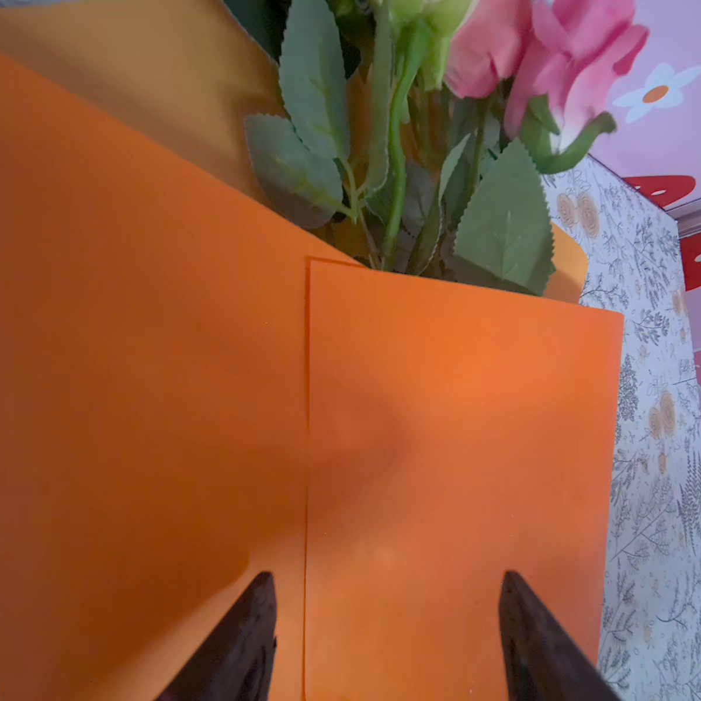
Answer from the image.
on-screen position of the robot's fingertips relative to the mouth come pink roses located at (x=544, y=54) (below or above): below
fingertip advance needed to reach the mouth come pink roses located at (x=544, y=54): 0.12 m
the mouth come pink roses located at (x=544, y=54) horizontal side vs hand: right
